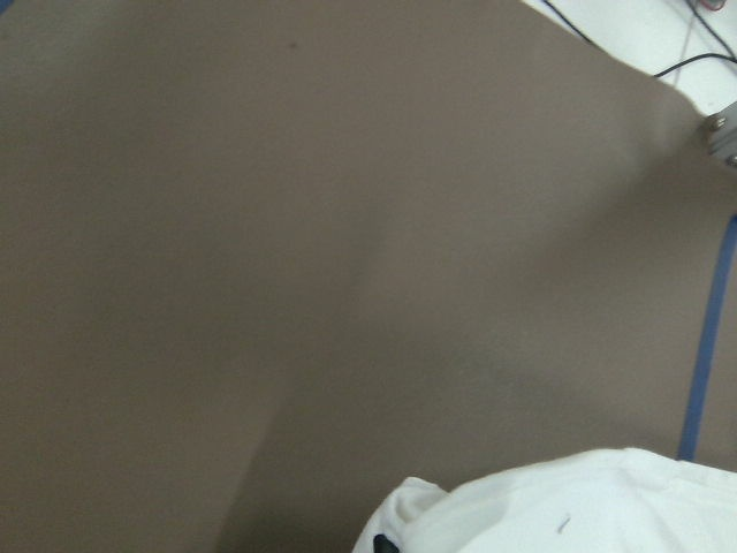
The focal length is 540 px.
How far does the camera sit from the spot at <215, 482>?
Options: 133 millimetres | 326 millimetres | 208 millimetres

208 millimetres

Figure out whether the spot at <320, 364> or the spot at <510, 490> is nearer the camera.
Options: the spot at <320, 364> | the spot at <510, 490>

the spot at <510, 490>

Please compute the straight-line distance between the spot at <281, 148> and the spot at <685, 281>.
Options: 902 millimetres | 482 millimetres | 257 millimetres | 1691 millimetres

257 millimetres

